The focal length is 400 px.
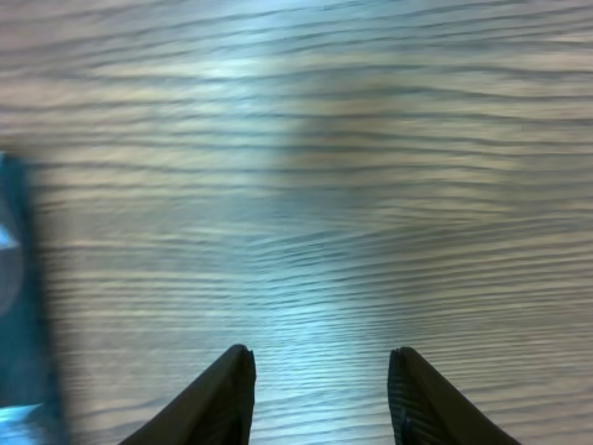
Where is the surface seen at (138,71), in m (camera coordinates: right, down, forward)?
(-0.060, -0.058, 0.156)

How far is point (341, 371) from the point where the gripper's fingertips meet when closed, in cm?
11.7

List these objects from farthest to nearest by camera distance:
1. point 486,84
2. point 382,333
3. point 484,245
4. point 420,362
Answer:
point 382,333 → point 484,245 → point 486,84 → point 420,362

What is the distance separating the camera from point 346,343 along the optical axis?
19.6 centimetres

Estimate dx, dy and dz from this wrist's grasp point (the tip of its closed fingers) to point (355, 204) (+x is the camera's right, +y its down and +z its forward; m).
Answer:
(0.020, -0.042, 0.075)

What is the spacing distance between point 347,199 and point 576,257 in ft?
0.350

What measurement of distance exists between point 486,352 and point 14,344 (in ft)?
0.766

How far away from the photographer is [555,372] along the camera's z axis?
0.195 meters

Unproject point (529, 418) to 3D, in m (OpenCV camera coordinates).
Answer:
(0.125, 0.105, 0.207)

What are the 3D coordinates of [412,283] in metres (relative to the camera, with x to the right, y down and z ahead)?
(0.053, 0.028, 0.182)

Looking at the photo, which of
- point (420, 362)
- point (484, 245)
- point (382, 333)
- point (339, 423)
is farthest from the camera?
point (339, 423)

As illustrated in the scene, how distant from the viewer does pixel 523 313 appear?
0.602ft

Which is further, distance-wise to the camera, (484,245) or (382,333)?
(382,333)

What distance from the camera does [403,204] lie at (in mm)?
168

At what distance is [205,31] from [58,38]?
0.056 m

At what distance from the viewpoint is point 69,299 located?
19.7 centimetres

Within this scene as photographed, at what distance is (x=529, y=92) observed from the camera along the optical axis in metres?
0.148

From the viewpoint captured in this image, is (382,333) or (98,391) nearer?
(382,333)

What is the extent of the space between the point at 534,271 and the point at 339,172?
3.96 inches

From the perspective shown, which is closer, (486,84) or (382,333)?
(486,84)

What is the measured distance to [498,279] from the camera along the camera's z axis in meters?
0.178

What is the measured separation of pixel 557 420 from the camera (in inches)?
8.12

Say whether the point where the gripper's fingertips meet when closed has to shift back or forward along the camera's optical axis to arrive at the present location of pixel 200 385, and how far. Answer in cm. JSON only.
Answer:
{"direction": "back", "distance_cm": 2.2}

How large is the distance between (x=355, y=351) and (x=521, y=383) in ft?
0.292

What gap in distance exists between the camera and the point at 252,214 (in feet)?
0.573

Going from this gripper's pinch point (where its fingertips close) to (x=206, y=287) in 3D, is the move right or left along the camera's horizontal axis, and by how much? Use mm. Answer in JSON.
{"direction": "left", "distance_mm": 47}

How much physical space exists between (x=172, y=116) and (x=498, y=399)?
21.0 centimetres
